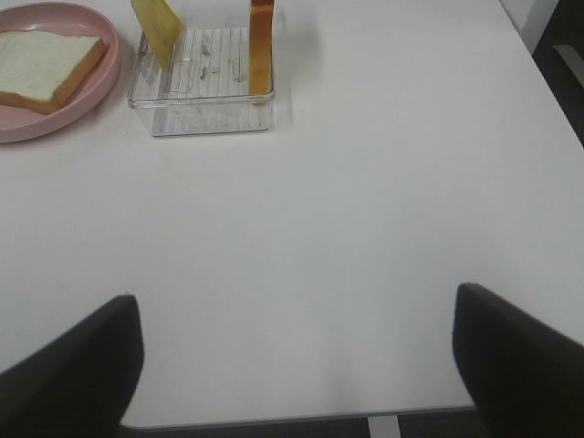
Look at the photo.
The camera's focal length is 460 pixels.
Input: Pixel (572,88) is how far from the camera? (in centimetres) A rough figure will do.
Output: 141 centimetres
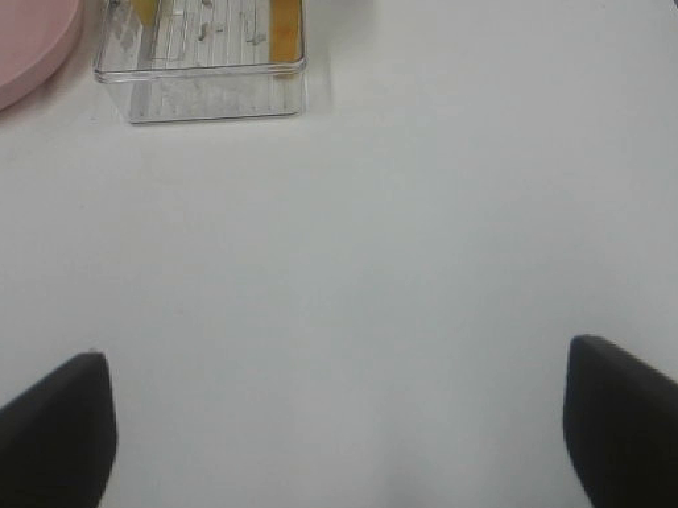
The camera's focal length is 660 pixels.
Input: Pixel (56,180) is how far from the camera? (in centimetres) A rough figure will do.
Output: 41 centimetres
